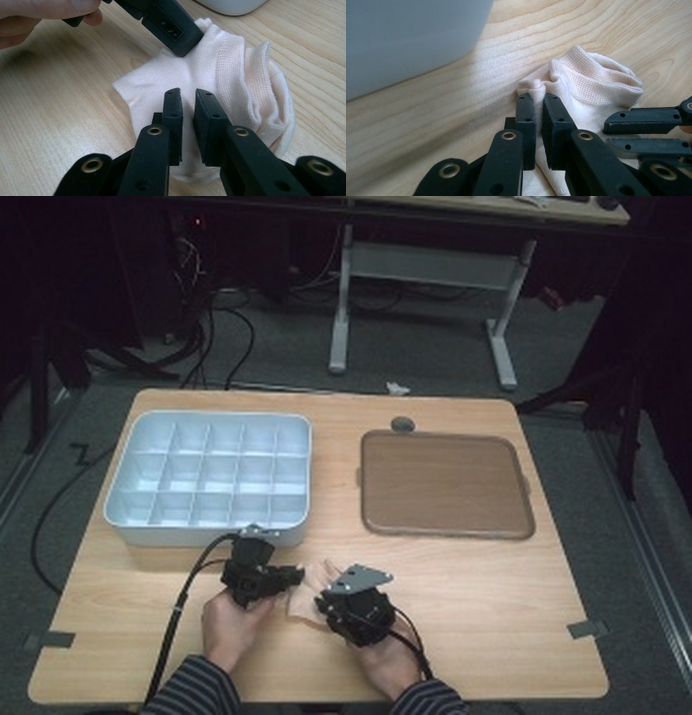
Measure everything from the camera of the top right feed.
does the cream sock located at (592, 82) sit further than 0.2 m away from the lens No
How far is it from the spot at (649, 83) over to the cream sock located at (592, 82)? About 0.121 m
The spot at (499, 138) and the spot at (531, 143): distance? About 0.017 m
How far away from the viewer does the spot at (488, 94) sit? About 0.114 m
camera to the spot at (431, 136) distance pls About 0.094 m
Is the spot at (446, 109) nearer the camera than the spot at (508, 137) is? No
